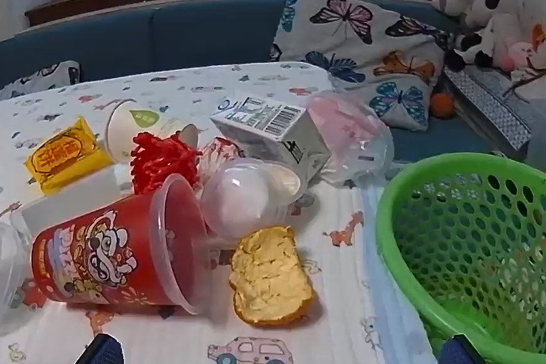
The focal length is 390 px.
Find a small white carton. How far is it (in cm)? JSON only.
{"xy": [275, 131], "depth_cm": 32.4}
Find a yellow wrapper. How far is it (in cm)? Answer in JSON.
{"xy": [71, 154], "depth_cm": 39.4}
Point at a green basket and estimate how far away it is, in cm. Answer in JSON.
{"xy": [501, 257], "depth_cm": 45.3}
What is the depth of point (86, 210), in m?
0.338
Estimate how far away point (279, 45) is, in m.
1.234
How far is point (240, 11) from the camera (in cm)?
123.6
